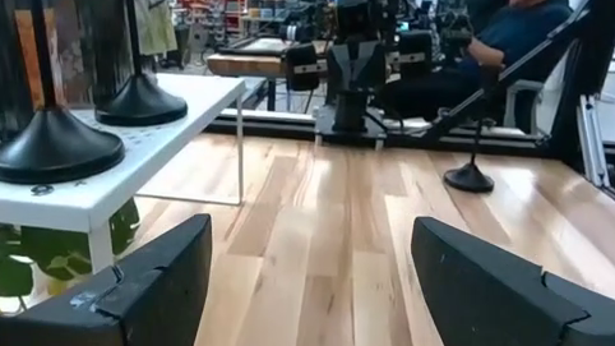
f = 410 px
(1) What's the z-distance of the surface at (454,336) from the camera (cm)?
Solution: 9 cm
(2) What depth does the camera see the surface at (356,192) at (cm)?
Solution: 59 cm
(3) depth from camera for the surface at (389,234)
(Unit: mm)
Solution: 489 mm
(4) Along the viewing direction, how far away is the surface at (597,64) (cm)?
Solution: 66 cm
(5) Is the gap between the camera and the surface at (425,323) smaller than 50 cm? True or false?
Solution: true
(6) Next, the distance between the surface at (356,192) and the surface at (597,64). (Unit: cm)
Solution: 43 cm
